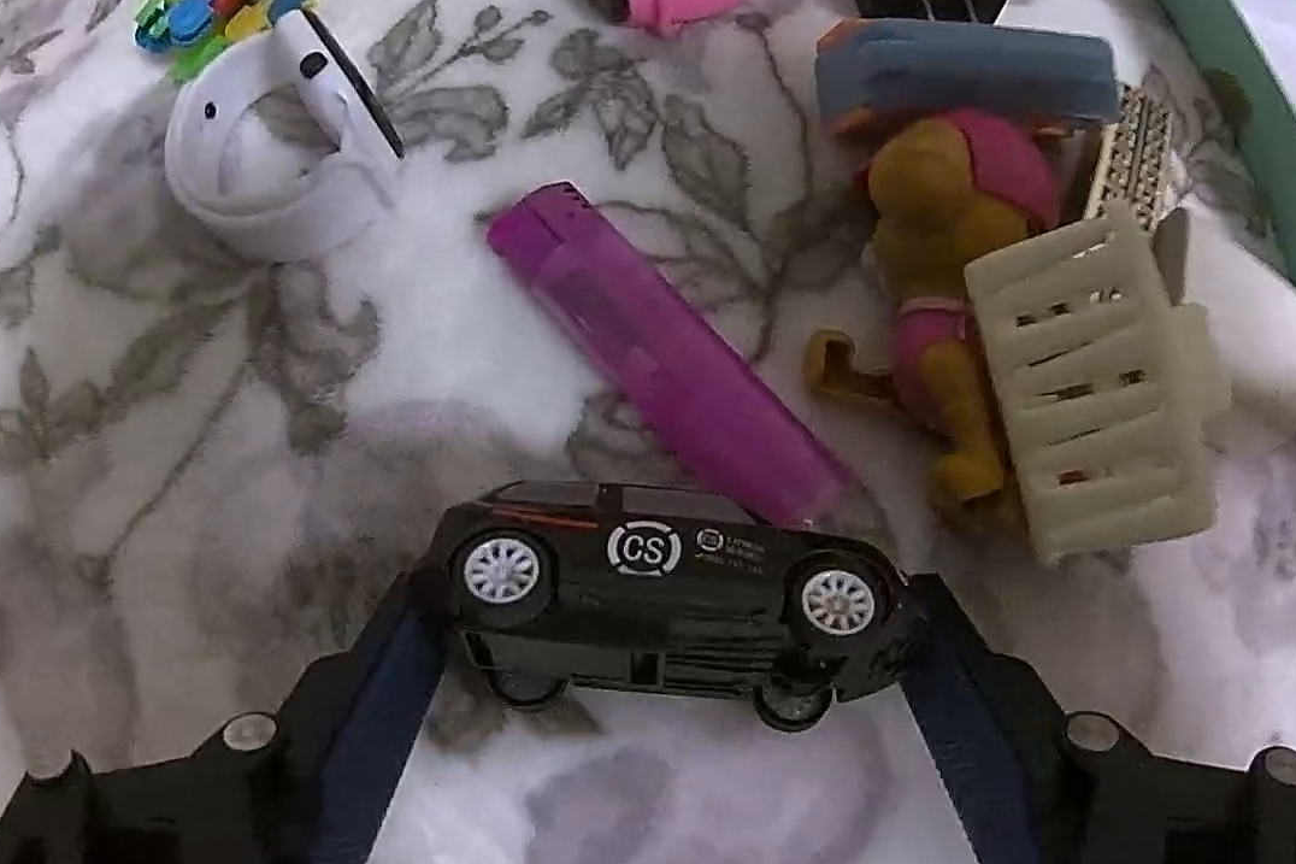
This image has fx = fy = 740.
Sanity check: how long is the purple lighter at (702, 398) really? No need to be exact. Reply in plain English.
I'd guess 8 centimeters.
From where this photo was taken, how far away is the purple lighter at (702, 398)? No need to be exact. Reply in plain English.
Around 13 centimeters.
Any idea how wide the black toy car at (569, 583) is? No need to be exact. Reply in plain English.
Looks like 3 centimeters.
